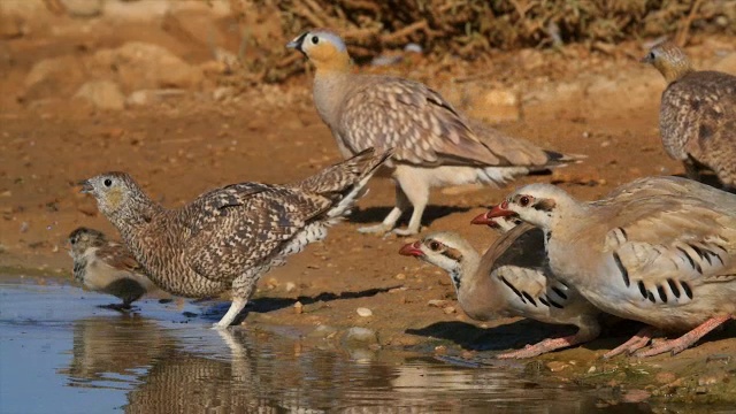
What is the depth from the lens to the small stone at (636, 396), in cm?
770.5
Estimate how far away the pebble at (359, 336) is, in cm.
949.2
